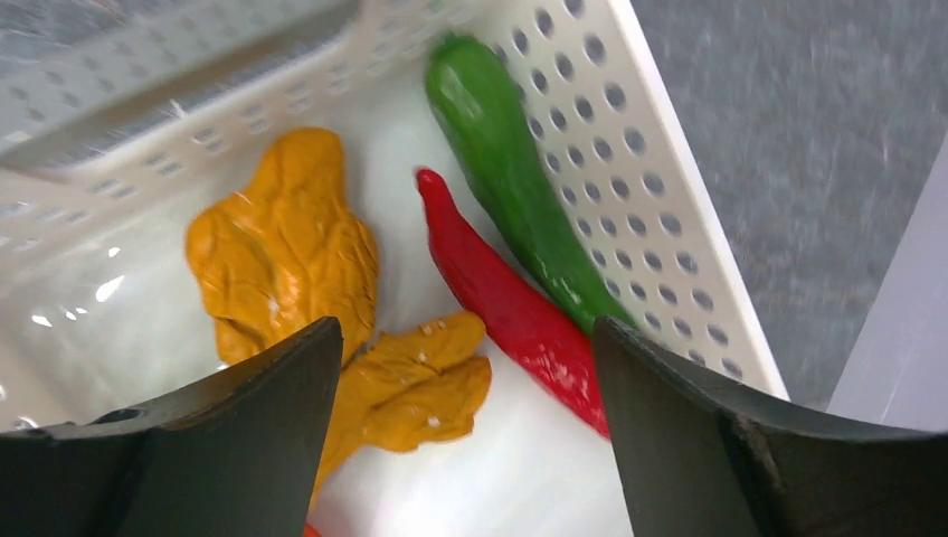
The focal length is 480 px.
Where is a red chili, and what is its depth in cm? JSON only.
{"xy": [531, 330], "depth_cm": 19.3}
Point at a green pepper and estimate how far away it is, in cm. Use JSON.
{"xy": [468, 84], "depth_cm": 16.5}
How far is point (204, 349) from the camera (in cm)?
17.3
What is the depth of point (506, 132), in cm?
17.4
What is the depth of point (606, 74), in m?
0.142
